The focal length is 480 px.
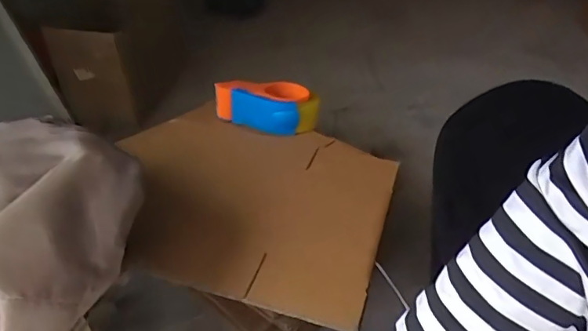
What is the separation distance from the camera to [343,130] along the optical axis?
1.237 meters

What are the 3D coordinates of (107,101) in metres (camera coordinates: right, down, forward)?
(-0.453, -0.155, 1.158)

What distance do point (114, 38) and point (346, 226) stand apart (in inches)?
28.73

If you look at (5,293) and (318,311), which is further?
(318,311)

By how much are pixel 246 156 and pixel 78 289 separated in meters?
0.370

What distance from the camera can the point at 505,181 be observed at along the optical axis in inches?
16.80

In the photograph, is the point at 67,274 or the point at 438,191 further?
the point at 438,191

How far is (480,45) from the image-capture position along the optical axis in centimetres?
148.6

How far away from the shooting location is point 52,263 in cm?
37.9

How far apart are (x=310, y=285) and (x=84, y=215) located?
256 millimetres

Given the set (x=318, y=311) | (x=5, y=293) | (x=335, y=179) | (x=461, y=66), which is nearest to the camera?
(x=5, y=293)

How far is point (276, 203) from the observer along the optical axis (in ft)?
2.163

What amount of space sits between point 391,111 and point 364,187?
0.672 metres

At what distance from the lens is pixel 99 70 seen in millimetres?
1085

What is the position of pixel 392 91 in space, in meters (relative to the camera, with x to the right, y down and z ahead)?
(0.267, -0.201, 1.300)

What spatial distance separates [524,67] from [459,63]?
26.2 cm

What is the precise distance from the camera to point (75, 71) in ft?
3.523

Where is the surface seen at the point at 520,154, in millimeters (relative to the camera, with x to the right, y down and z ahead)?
(197, -9, 416)

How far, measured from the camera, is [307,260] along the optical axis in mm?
582

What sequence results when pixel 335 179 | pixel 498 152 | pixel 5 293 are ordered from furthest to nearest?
pixel 335 179, pixel 498 152, pixel 5 293

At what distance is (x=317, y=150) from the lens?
0.740m

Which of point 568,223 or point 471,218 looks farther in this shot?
point 471,218

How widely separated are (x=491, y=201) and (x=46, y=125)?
47.6cm
